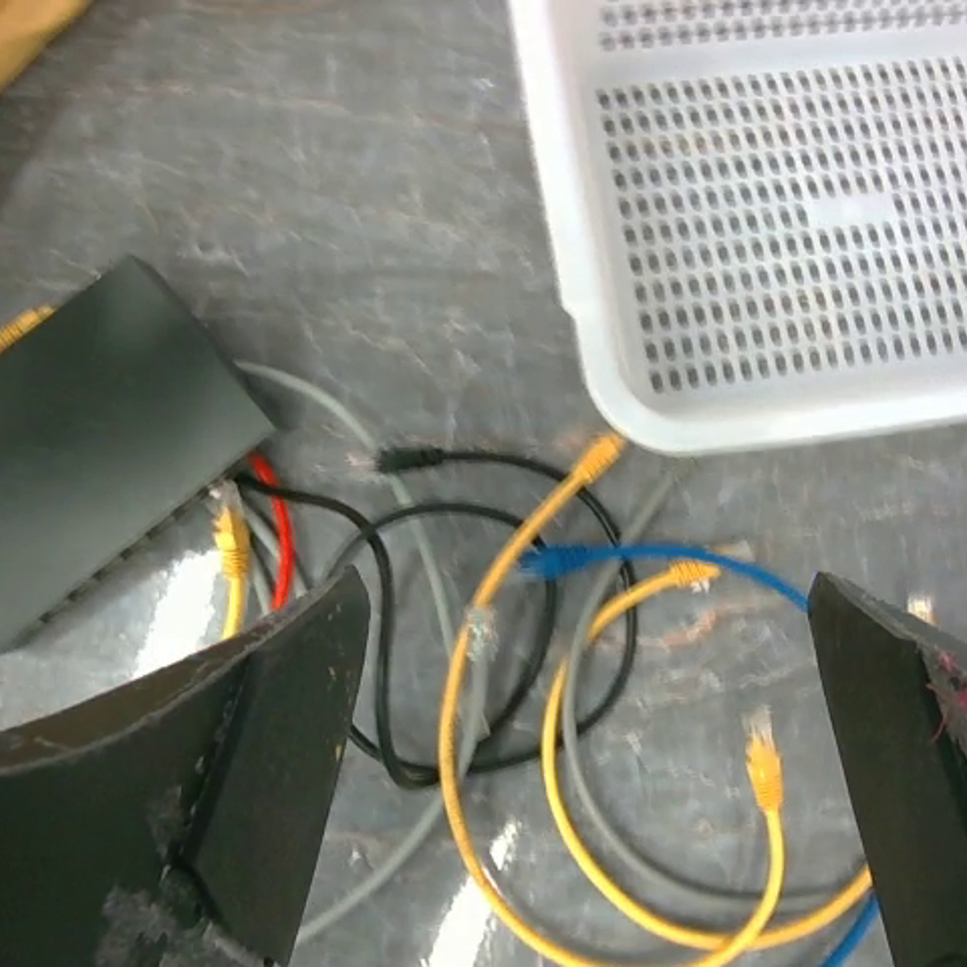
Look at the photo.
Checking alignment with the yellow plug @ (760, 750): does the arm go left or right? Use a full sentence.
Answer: Relative to the end effector, the yellow plug @ (760, 750) falls on the right.
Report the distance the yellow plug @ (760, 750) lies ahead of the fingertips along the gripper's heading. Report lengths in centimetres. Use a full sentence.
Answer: In the gripper's forward direction, the gap from the tips to the yellow plug @ (760, 750) measures 7.0 centimetres.
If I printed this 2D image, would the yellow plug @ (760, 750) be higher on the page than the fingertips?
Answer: No.
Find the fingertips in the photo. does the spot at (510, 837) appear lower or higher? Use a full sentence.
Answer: In the photo, the spot at (510, 837) appears lower than the fingertips.
